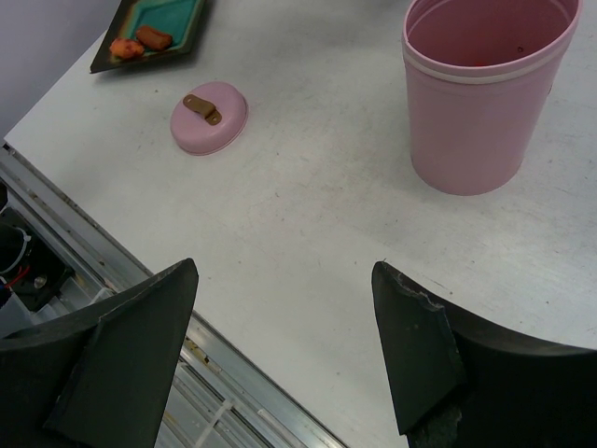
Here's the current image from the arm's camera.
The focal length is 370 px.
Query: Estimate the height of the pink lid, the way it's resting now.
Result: 3.1 centimetres
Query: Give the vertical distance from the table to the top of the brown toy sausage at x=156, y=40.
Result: 3.1 centimetres
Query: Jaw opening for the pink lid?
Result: 10.6 centimetres
